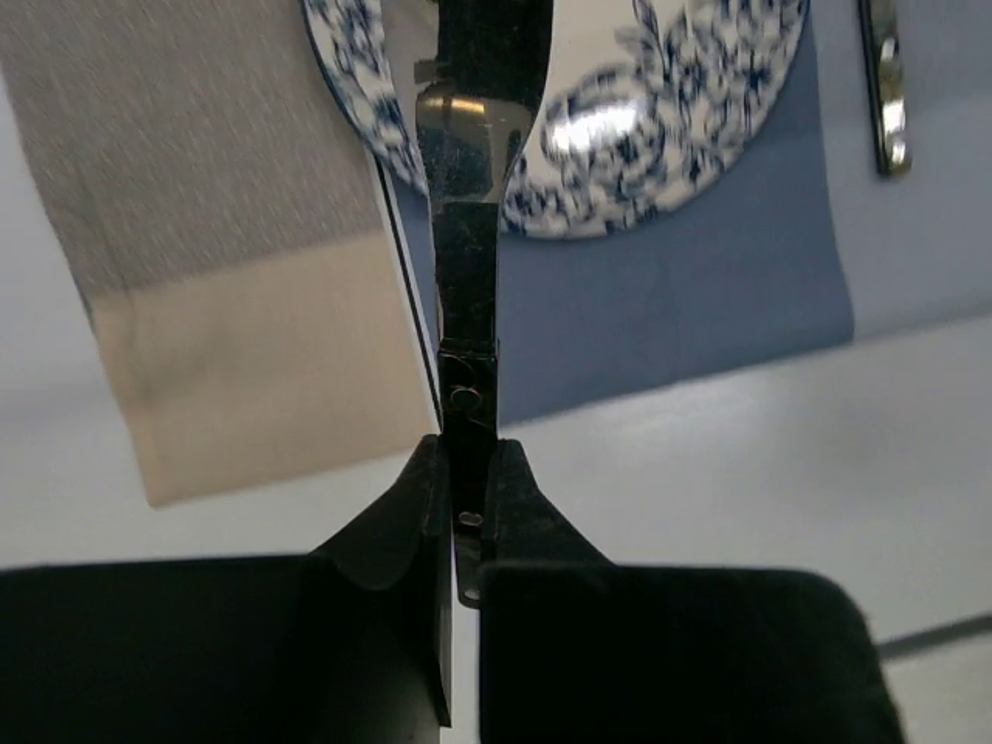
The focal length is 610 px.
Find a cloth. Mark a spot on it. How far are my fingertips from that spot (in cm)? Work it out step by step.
Where the fingertips would meet: pixel (476, 447), depth ≈ 14.9 cm
Cloth: pixel (202, 171), depth ≈ 26.8 cm
Forward = object depth - fingertip depth = 26.8 - 14.9 = 11.9 cm
Right of the fingertips ≈ -12.7 cm
Down from the fingertips ≈ -11.0 cm
Total distance = sqrt(forward^2 + right^2 + down^2) = sqrt(11.9^2 + (-12.7)^2 + (-11.0)^2) = 20.6 cm
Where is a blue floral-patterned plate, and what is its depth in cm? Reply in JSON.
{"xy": [662, 86], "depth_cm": 27.5}
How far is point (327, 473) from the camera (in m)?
0.30
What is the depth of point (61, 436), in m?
0.29
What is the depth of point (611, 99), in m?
0.27
